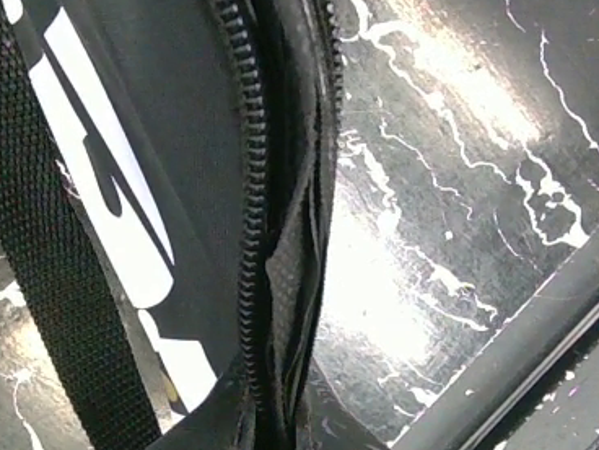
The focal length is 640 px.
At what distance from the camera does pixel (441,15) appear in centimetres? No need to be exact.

It's 28 centimetres away.

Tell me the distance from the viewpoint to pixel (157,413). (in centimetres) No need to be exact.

Maybe 27 centimetres.

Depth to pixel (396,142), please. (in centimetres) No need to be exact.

It's 28 centimetres away.

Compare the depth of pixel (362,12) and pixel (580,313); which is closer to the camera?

I'd say pixel (362,12).

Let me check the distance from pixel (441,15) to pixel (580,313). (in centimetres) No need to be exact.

It's about 16 centimetres.

